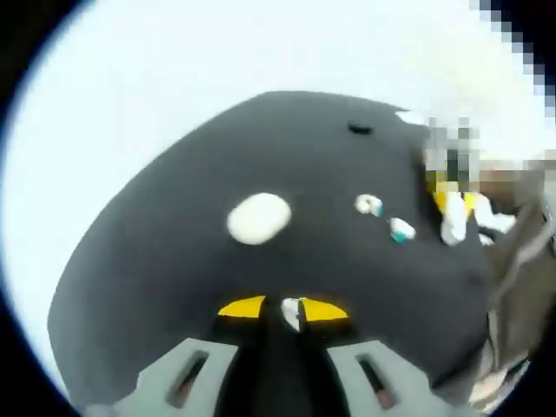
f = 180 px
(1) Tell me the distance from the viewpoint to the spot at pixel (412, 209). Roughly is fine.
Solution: Roughly 19 centimeters
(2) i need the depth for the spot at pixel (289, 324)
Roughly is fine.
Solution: Roughly 12 centimeters
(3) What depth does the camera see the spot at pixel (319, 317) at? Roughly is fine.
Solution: Roughly 8 centimeters
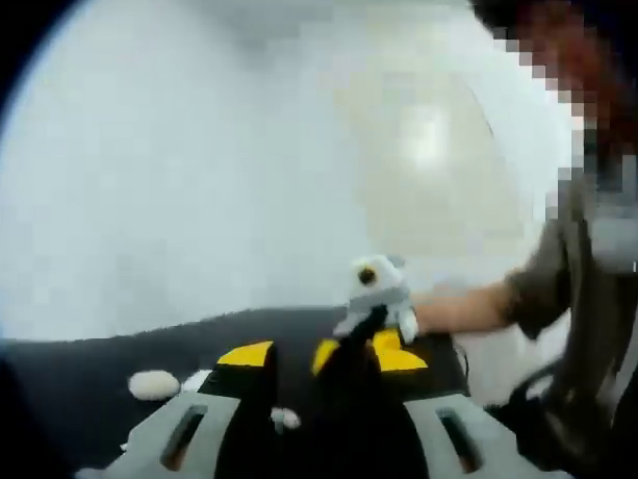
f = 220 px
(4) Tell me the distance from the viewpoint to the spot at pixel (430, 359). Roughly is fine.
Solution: Roughly 22 centimeters
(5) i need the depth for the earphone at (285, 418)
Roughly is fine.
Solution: Roughly 13 centimeters
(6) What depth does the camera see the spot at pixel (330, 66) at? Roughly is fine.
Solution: Roughly 83 centimeters
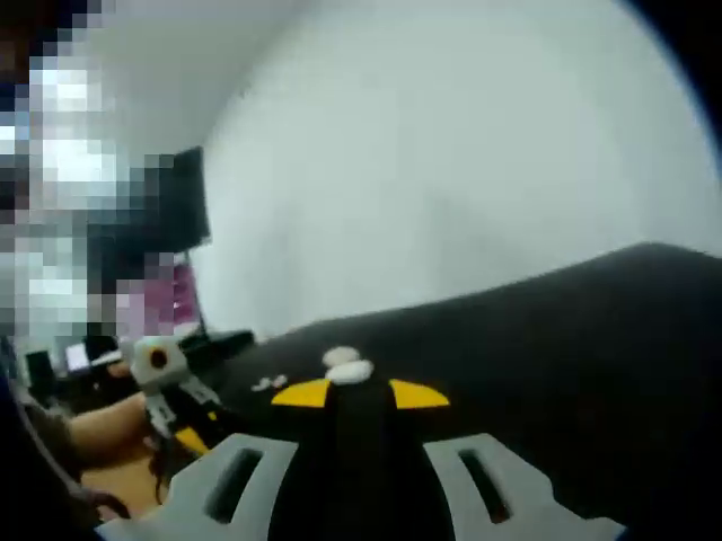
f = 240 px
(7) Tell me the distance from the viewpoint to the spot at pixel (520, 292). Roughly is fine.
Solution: Roughly 41 centimeters
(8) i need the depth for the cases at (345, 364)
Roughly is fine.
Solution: Roughly 30 centimeters
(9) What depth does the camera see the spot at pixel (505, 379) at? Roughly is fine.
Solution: Roughly 17 centimeters
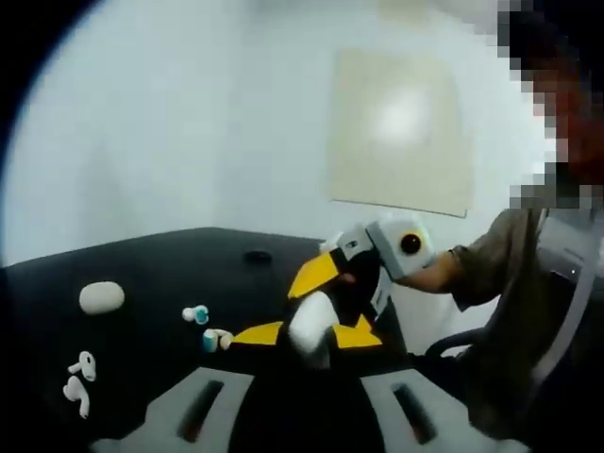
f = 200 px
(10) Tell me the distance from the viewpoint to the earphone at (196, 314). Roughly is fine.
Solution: Roughly 15 centimeters
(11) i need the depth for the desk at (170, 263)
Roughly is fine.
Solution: Roughly 30 centimeters
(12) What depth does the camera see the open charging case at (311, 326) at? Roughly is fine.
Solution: Roughly 11 centimeters
